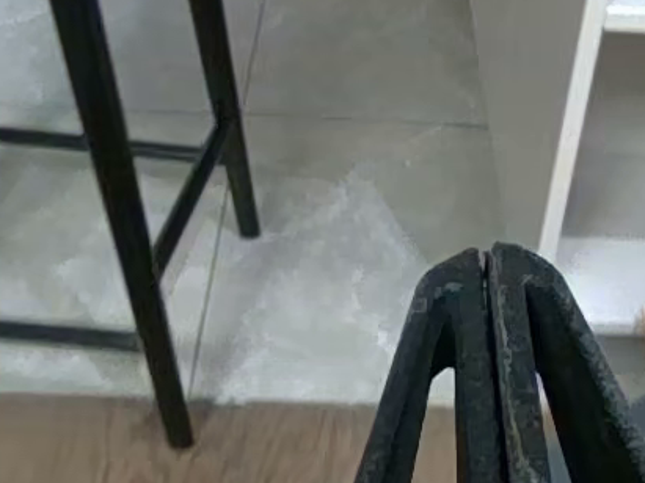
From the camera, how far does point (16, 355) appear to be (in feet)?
3.754

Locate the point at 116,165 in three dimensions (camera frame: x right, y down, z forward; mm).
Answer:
(-172, -62, 876)

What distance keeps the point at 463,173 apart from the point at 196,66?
1.640 feet

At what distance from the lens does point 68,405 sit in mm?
1087

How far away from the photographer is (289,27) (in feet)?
5.891

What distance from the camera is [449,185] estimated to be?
1422 mm

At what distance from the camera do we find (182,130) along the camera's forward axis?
153.0cm

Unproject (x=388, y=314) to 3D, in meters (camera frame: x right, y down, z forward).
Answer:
(0.079, 0.088, 1.201)

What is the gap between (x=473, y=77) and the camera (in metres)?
1.671

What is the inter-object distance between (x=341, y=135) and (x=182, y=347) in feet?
1.622

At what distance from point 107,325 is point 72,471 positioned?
21.6cm

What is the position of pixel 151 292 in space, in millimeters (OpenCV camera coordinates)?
(-157, 49, 946)

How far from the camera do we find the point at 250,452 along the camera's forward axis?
3.387ft

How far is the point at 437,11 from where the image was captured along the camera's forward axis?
1.853 metres

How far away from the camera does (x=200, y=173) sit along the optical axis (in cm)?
110.7
